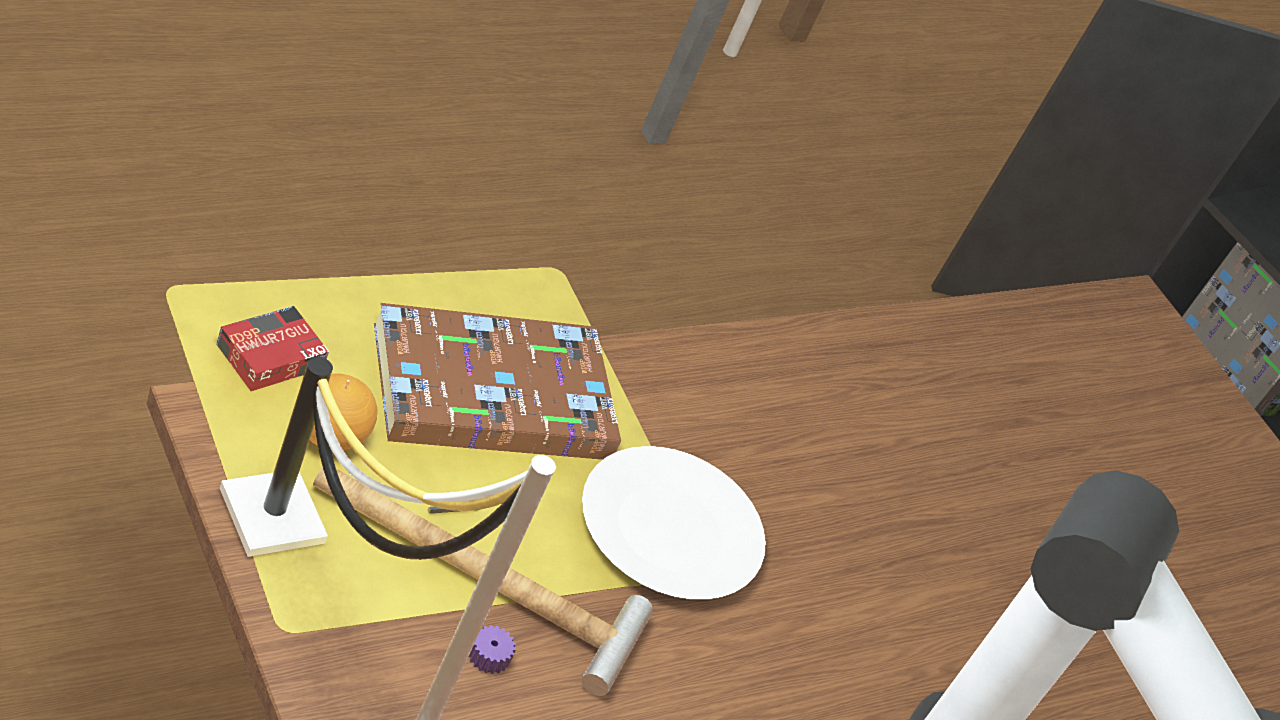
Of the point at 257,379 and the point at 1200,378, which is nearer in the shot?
the point at 257,379

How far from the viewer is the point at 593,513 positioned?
6.225ft

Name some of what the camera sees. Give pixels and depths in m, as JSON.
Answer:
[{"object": "hammer", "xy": [514, 585], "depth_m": 1.792}, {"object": "plate", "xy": [673, 522], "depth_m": 1.939}]

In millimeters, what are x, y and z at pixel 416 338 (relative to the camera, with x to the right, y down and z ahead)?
(-225, -22, 1960)

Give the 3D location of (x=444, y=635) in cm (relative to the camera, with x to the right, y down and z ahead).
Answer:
(-17.6, 24.8, 175.6)

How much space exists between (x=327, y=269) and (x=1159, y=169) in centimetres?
136.9

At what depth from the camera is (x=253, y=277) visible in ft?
9.391

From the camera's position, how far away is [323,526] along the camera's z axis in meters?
1.778

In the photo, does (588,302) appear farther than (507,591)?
Yes

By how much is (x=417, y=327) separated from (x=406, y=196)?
116.1cm

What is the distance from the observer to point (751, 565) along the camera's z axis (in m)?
1.918

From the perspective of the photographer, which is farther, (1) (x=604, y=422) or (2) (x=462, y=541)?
(1) (x=604, y=422)

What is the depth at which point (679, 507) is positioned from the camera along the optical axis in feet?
6.419

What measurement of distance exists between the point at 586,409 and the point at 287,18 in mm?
1584

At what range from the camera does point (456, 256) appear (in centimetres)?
304.2

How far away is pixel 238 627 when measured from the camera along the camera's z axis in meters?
1.703

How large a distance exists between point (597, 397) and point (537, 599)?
0.897 ft

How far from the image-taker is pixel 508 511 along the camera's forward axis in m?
1.378
